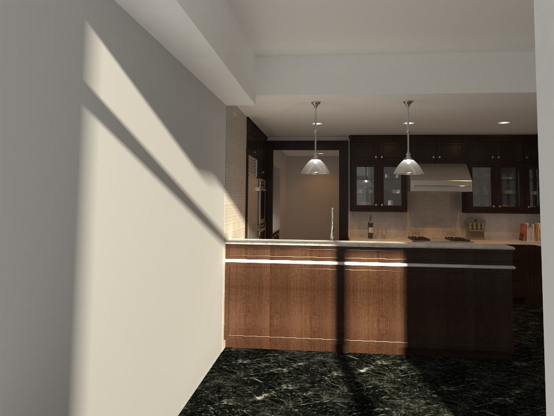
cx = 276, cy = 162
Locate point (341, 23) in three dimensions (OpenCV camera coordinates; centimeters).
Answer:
(54, -116, 400)

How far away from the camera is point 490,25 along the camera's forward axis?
13.1 feet

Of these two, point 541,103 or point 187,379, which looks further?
point 187,379

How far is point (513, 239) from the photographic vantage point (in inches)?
306

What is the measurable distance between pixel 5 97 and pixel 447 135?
7.15m

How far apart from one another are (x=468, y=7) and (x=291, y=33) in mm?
1467

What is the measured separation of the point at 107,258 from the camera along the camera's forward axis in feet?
7.48

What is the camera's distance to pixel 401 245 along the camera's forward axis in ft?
15.5

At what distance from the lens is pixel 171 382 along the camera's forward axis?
322 centimetres

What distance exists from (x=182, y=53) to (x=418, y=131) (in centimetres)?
504

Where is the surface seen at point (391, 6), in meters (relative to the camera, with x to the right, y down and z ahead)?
(0.87, -1.19, 3.63)

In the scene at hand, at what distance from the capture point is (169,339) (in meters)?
3.18

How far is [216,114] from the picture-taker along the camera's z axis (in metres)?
4.50

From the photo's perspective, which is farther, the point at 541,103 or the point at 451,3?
the point at 451,3

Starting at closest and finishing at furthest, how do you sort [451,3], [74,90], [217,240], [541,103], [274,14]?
[541,103] < [74,90] < [451,3] < [274,14] < [217,240]

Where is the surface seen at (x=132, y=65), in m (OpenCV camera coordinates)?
(-0.77, -0.52, 2.56)

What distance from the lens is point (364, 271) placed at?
4.77m

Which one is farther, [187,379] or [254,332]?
[254,332]

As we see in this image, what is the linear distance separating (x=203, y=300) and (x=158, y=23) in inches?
94.2

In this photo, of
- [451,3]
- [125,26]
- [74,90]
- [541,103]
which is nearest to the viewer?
[541,103]

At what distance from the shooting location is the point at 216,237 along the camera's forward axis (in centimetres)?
451

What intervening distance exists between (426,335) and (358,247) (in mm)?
1058

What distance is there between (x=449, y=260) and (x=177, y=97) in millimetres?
3094
